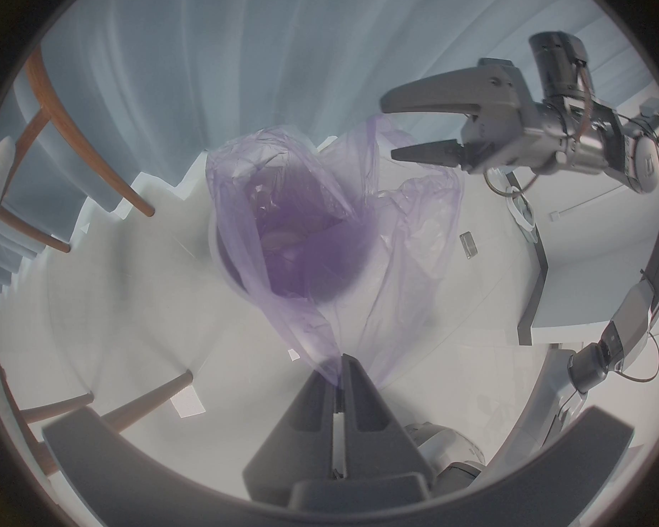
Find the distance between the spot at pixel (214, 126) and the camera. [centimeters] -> 32.1 centimeters
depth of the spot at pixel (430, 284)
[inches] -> 23.2 inches
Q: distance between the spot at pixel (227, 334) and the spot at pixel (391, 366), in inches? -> 17.7 inches
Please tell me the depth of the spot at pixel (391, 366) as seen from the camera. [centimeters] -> 48.2 centimeters
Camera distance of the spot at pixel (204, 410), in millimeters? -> 310 millimeters
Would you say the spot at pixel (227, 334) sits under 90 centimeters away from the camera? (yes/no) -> Yes
